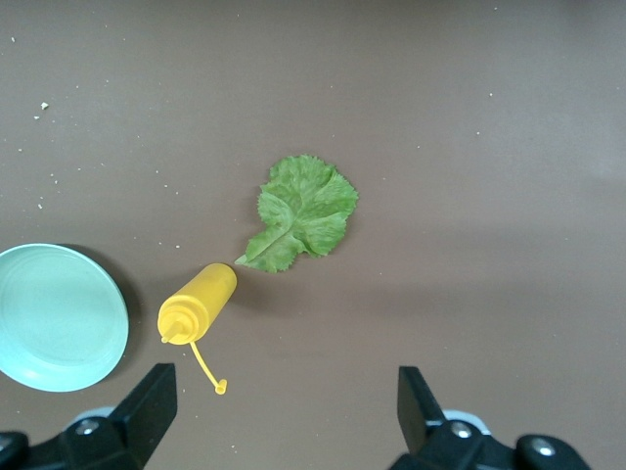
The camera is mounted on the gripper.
Query: From the camera's view, which of the two is not the rightmost: the green lettuce leaf or the yellow squeeze bottle at column 188, row 313?
Result: the yellow squeeze bottle
Query: Would a gripper moving from the green lettuce leaf to the yellow squeeze bottle at column 188, row 313 need to go leftward in the frame?
Result: yes
Query: After turning the picture upside down, would the yellow squeeze bottle at column 188, row 313 end up nearer the top edge than the green lettuce leaf?
Result: yes
